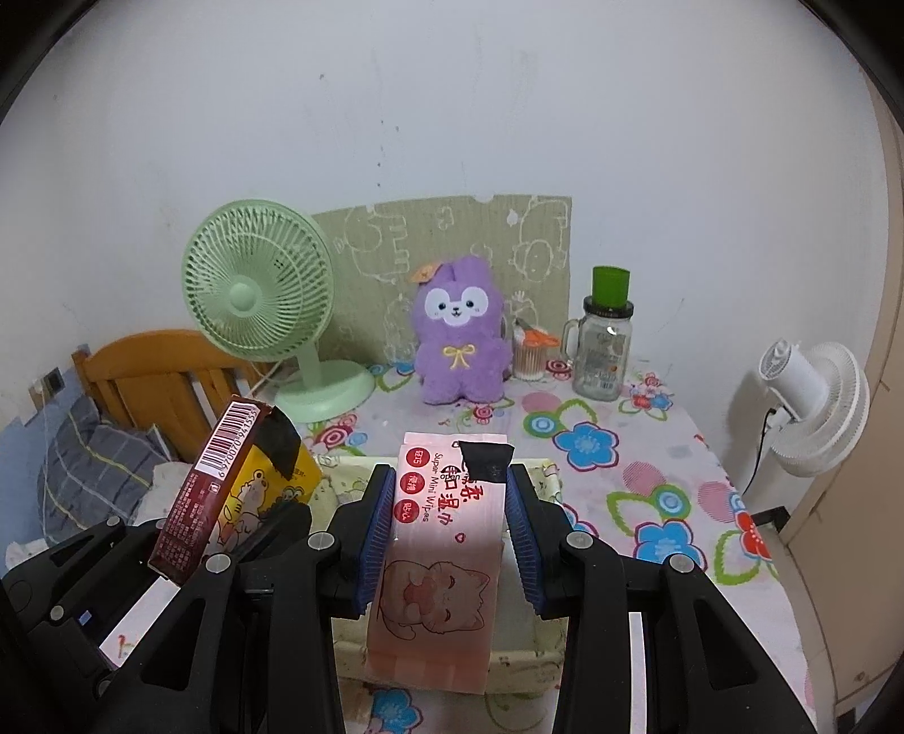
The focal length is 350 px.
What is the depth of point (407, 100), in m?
0.400
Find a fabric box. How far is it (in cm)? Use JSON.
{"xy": [525, 655], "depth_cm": 12.7}
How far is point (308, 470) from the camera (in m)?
0.134
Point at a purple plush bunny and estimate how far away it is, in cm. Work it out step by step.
Position in the image: (461, 339)
Edges: (415, 333), (502, 327)
Span in the image = √((502 - 415)² + (333 - 327)²) = 87 px
Actual span ≈ 12.6 cm
Distance from the camera = focal length · actual span / span in the image = 350 · 12.6 / 87 = 50.7 cm
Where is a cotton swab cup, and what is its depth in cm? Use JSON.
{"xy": [530, 352], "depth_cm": 51.4}
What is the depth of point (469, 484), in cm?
11.5
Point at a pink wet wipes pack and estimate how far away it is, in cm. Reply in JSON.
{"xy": [440, 565], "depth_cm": 10.0}
